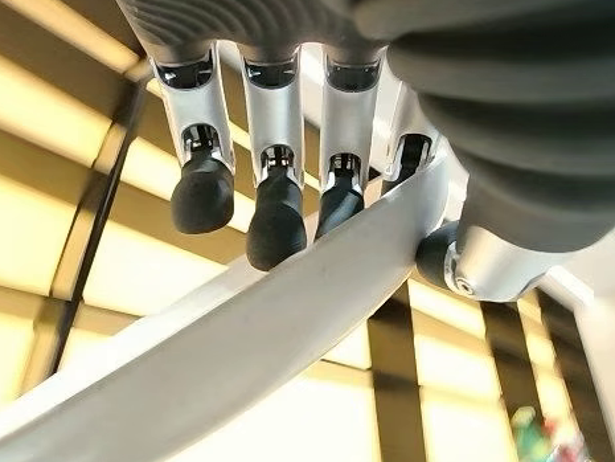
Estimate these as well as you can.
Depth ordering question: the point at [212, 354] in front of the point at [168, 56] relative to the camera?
Yep.
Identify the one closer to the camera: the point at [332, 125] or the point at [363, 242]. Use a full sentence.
Of the point at [332, 125] and the point at [363, 242], the one in front from the camera's view is the point at [363, 242].
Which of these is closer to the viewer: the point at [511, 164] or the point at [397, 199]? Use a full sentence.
When the point at [511, 164] and the point at [397, 199] are compared by distance to the camera, the closer is the point at [511, 164].
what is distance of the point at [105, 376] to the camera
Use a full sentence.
In camera coordinates, the point at [105, 376] has a depth of 9.4 cm.
